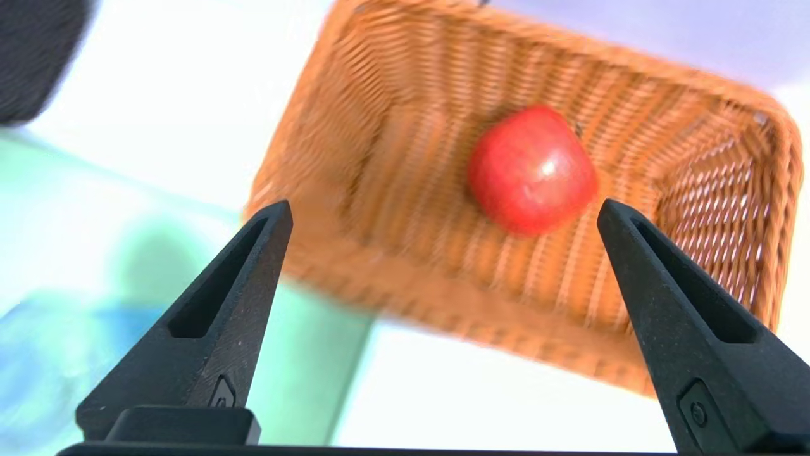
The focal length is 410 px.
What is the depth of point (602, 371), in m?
0.21
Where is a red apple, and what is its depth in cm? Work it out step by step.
Pixel: (533, 171)
Endpoints: (500, 122), (559, 225)
Span in the image = √((559 - 500)² + (225 - 122)²) = 119 px
Real span ≈ 7.8 cm
Depth = focal length × real span / span in the image = 410 × 7.8 / 119 = 26.9 cm
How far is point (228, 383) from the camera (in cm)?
7.8
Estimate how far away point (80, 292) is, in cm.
30.5
